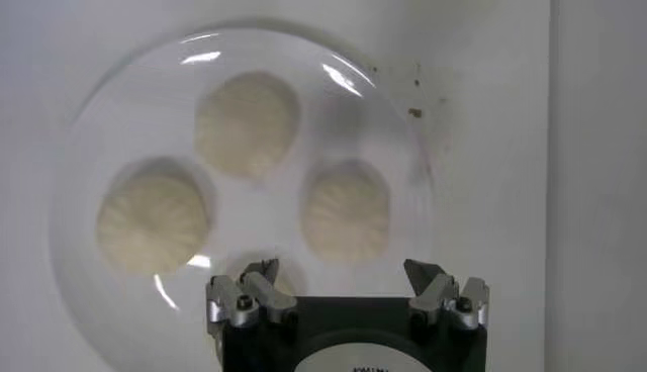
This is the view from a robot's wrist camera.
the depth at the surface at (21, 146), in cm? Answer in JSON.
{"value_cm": 27.0}

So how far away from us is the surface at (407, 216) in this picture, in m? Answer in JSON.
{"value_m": 0.315}

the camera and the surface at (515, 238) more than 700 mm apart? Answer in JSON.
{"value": false}

